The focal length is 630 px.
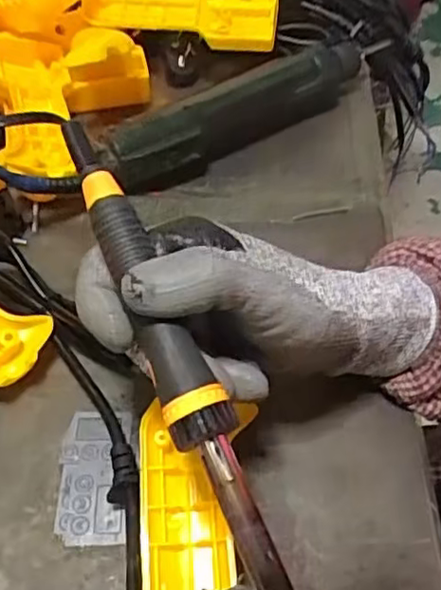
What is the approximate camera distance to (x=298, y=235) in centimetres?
40.8

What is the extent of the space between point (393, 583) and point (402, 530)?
24mm

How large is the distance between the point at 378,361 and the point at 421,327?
26 millimetres

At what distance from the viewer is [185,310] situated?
22.8 centimetres

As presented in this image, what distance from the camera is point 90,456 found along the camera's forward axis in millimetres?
313

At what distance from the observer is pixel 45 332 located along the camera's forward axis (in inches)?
13.27

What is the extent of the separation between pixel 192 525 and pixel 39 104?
32.4 cm

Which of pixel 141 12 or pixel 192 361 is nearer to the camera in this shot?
pixel 192 361

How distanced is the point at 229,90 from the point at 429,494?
294 millimetres

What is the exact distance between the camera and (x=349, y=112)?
498 millimetres

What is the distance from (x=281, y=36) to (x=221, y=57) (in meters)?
0.053

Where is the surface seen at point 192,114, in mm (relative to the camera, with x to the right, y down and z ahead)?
(-19, -121, 431)

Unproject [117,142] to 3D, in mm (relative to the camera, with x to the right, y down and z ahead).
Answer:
(-67, -99, 416)

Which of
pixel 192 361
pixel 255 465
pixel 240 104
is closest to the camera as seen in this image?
pixel 192 361

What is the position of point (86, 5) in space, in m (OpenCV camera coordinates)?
(-0.105, -0.226, 0.506)

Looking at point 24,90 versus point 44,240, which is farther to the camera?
point 24,90

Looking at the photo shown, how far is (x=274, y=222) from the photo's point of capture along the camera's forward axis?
0.410 m

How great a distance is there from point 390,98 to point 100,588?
1.538 ft

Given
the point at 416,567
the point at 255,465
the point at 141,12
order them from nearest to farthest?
the point at 416,567 < the point at 255,465 < the point at 141,12

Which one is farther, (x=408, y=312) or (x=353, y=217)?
(x=353, y=217)

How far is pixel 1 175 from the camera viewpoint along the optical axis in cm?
37.8

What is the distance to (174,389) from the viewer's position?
0.737ft

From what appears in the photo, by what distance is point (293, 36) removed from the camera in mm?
534
